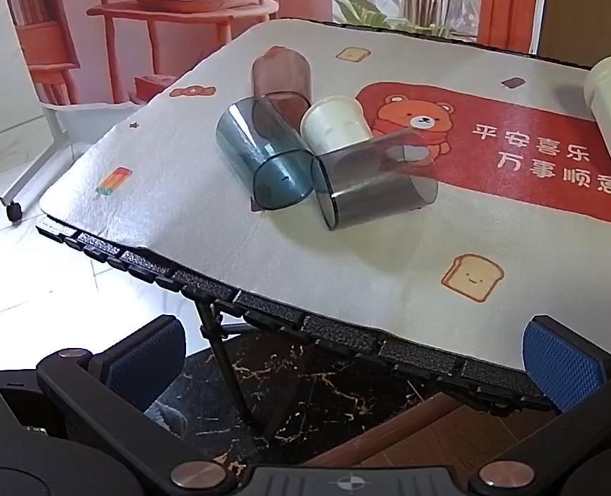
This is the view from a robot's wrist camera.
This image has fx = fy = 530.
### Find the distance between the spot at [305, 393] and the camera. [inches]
35.3 in.

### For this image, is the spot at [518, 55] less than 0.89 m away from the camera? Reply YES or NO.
YES.

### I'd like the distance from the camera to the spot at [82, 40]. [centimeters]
111.6 cm.

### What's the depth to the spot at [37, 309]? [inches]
42.0 in.

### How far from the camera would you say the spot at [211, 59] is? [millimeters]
696 mm.

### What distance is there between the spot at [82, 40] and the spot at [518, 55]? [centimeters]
99.0 cm.

